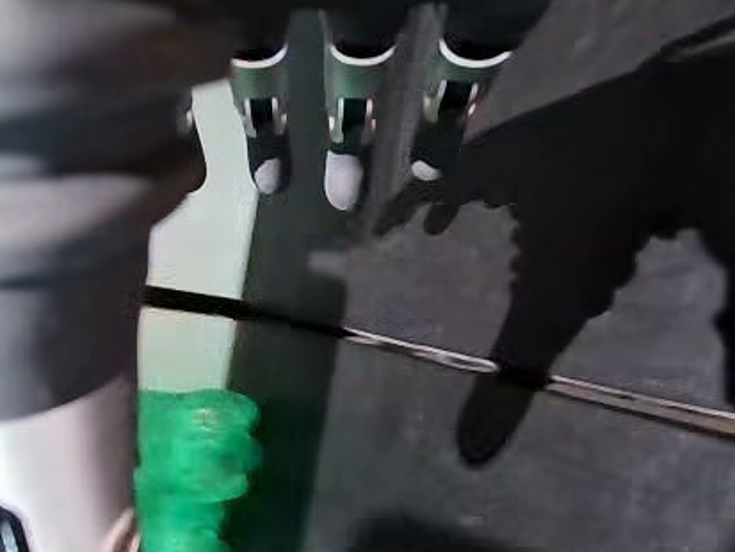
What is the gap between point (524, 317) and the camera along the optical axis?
0.700 feet

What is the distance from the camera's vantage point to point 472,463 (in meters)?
0.22

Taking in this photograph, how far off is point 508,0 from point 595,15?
14.2 centimetres

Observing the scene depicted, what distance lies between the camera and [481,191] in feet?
0.79

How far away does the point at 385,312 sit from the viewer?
0.28m

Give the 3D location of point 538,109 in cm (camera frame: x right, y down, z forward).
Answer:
(6.0, -6.0, 22.7)

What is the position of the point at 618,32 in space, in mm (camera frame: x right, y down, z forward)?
(79, -78, 207)

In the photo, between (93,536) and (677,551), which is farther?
(677,551)

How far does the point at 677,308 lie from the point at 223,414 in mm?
270

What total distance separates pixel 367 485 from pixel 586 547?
11.0cm

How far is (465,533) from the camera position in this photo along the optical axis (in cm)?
21.5

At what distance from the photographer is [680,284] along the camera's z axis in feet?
0.57

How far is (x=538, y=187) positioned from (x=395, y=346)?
0.305 ft

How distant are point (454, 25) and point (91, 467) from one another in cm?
9.2

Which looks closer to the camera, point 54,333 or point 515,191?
point 54,333

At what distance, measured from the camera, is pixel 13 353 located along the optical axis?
0.176ft

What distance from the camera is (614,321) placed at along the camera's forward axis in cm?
18.6

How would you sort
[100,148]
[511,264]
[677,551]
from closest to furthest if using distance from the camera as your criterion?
1. [100,148]
2. [677,551]
3. [511,264]

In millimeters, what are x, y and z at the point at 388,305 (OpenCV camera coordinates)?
(10, 14, 277)

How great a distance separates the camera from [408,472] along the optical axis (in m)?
0.24

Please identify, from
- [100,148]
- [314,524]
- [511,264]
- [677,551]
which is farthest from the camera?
[314,524]

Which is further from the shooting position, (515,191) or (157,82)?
(515,191)
